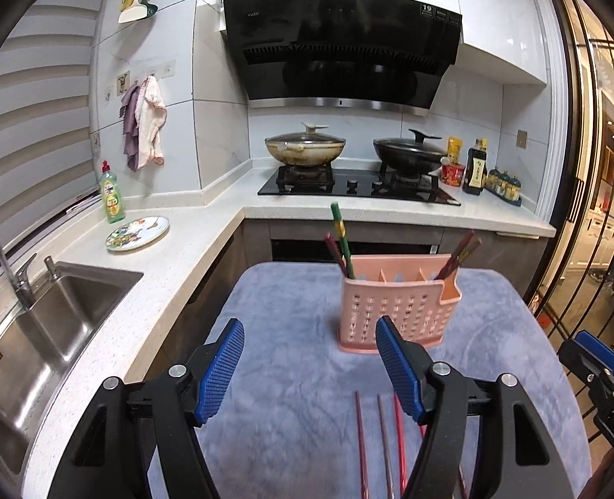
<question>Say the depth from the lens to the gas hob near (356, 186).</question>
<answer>85.7 centimetres.</answer>
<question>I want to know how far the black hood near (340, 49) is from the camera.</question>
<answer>73.8 centimetres.</answer>
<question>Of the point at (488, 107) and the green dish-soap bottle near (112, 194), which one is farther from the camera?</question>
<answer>The point at (488, 107).</answer>
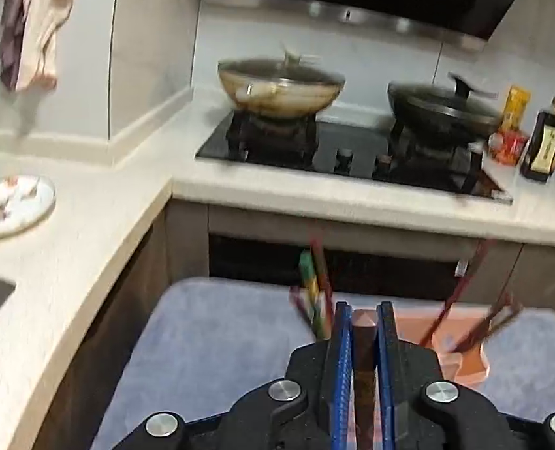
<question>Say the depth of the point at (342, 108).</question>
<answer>124.5 centimetres.</answer>
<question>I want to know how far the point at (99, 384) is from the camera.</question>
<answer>53.4 centimetres.</answer>
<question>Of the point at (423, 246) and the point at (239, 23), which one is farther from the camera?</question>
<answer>The point at (239, 23).</answer>
